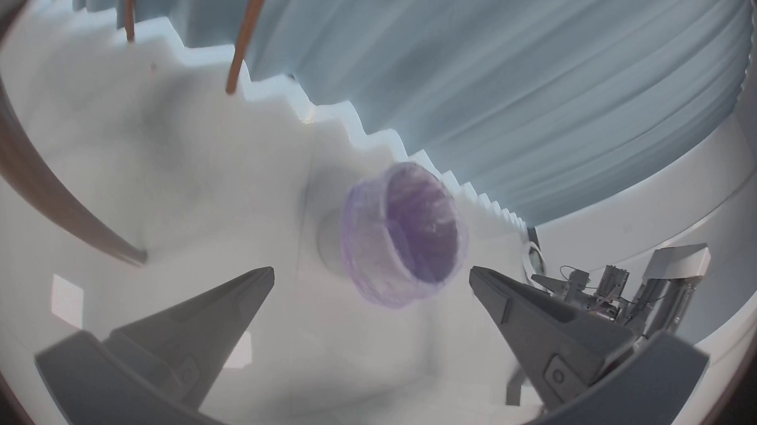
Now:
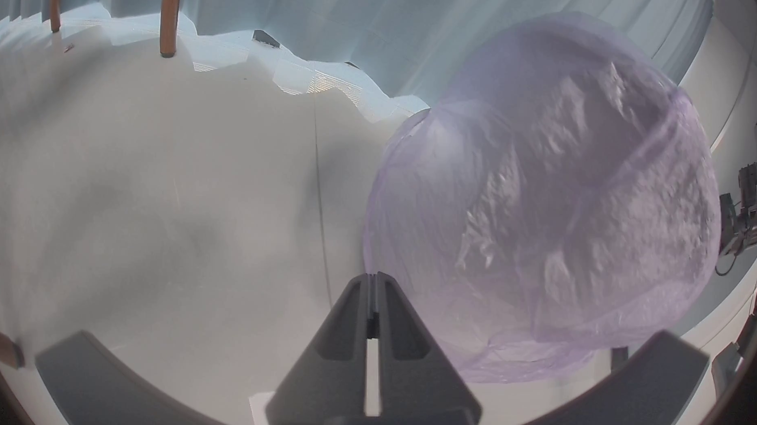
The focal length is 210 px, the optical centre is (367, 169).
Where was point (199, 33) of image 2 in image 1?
[252, 79]
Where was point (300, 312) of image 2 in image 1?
[289, 244]
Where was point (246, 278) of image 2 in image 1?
[271, 227]
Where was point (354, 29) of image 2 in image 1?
[354, 88]
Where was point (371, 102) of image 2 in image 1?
[358, 133]
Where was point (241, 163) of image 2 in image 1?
[274, 175]
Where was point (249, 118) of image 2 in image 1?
[279, 147]
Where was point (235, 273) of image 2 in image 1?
[267, 224]
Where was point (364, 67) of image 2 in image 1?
[358, 108]
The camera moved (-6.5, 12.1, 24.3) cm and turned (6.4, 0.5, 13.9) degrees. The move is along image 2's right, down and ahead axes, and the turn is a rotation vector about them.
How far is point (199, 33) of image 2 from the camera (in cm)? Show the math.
Same point in image 1: (252, 79)
Lens distortion: too large to triangulate
Estimated depth ≈ 24.3 cm
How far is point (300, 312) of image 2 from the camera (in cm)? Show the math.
Same point in image 1: (289, 244)
Lens distortion: too large to triangulate
Estimated depth ≈ 15.1 cm
